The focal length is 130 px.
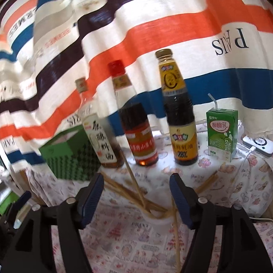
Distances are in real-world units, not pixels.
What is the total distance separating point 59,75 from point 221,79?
1.351 ft

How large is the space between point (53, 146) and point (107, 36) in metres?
0.32

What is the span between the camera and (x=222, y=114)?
8.13 inches

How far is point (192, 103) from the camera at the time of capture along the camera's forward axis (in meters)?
0.26

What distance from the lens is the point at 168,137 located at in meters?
0.36

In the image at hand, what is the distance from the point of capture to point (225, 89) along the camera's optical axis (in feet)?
0.70

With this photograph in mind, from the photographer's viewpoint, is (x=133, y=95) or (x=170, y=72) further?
(x=133, y=95)

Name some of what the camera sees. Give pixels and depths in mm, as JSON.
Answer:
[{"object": "bottles", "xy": [179, 117], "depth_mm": 226}, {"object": "counter", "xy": [116, 247], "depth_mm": 240}, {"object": "small white cup", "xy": [159, 222], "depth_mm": 211}]

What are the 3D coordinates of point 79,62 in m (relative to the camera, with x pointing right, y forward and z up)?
(-0.167, 0.307, 0.222)

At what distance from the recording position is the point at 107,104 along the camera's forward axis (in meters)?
0.30

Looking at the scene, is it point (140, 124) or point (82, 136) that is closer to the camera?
point (140, 124)

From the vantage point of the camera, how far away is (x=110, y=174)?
32.8 cm

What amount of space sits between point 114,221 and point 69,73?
1.530ft

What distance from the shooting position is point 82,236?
0.28 m

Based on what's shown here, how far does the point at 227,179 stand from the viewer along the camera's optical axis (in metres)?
0.23

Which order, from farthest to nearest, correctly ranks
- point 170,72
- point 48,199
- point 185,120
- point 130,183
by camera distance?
point 48,199 → point 130,183 → point 185,120 → point 170,72

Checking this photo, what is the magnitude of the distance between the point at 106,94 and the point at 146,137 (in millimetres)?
137

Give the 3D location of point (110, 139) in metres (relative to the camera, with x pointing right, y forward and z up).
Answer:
(-0.066, 0.315, -0.008)
